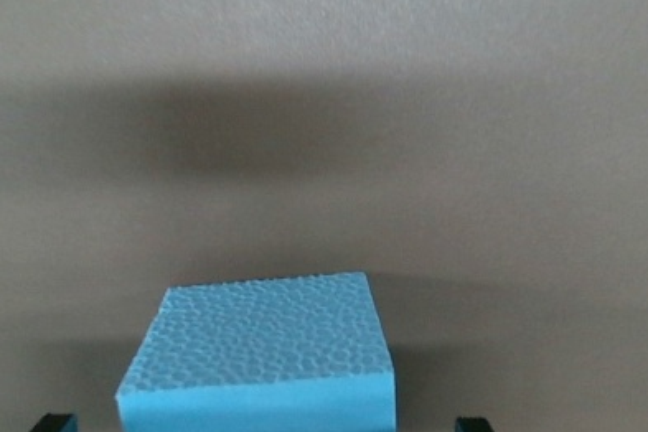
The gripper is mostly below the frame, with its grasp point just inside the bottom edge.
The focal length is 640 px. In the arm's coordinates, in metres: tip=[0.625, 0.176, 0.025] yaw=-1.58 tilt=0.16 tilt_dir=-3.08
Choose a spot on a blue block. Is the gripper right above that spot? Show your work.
Blue block: pixel (262, 429)
Where the gripper would land: (268, 430)
Offset right in the image ≈ 0.001 m
Offset up in the image ≈ 0.019 m
Image right, in the arm's axes = (cos(yaw), sin(yaw)) = (cos(-1.58), sin(-1.58)) = (-0.009, -1.000)
Image up, in the arm's axes = (-sin(yaw), cos(yaw)) = (1.000, -0.009)
Move = offset right * image right + offset up * image up = 0.001 * (-0.009, -1.000) + 0.019 * (1.000, -0.009) = (0.019, -0.001) m
New position = tip + move = (0.625, 0.176) + (0.019, -0.001) = (0.644, 0.175) m
Length of the move = sqrt(0.019^2 + (-0.001)^2) = 0.019 m
Lined up (within 0.02 m)? 0.019 < 0.02, so yes
